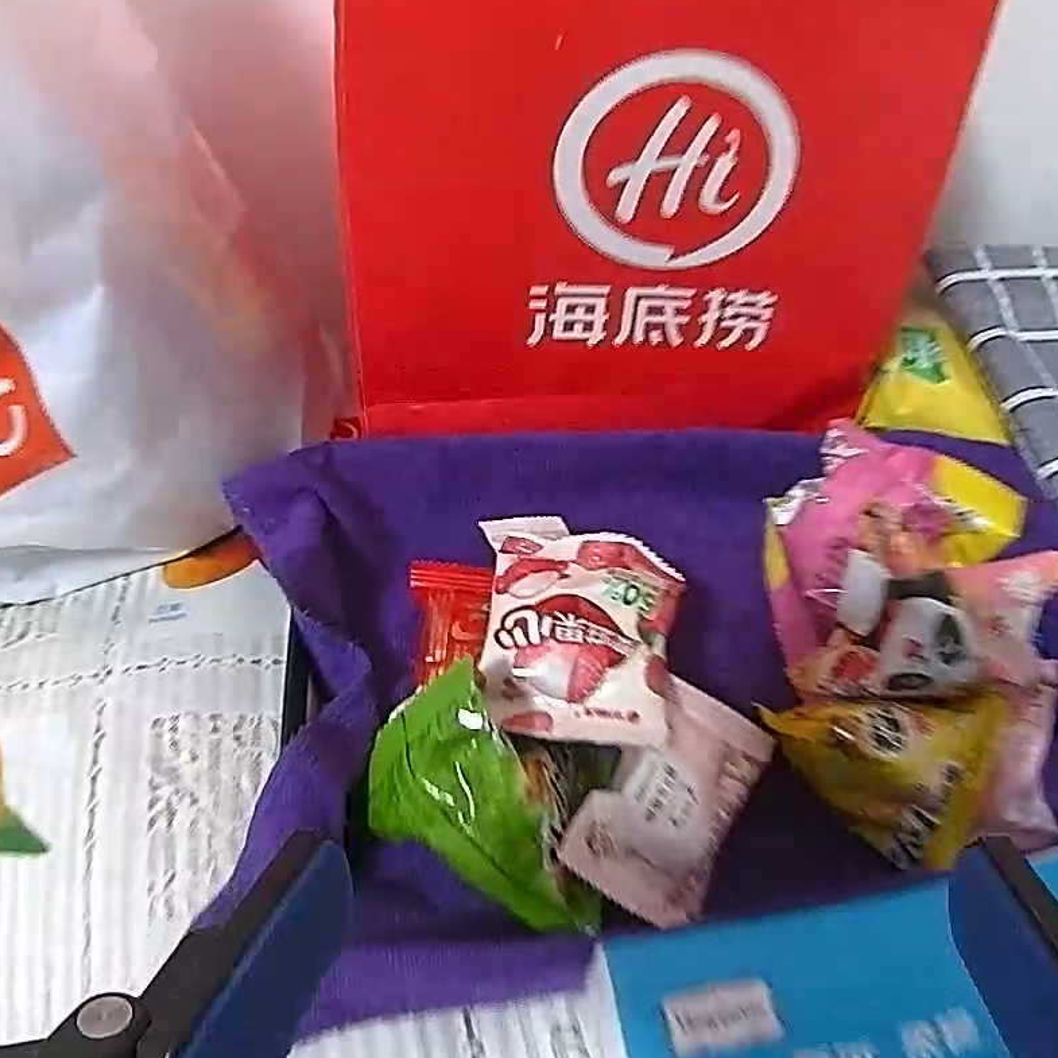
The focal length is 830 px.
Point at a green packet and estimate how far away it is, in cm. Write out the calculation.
Pixel: (462, 802)
Edges: (396, 708), (514, 920)
Span in pixels = √((514 - 396)² + (920 - 708)²) = 243 px
Real span ≈ 7.0 cm
Distance = focal length · real span / span in pixels = 830 · 7.0 / 243 = 23.9 cm
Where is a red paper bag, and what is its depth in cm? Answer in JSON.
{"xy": [665, 89], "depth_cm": 22.8}
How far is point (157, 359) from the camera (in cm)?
23.0
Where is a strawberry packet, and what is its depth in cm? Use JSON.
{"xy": [585, 627], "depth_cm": 25.5}
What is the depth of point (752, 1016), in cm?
17.9
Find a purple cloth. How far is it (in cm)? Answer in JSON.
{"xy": [531, 493], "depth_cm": 33.6}
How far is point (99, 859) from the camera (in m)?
0.225
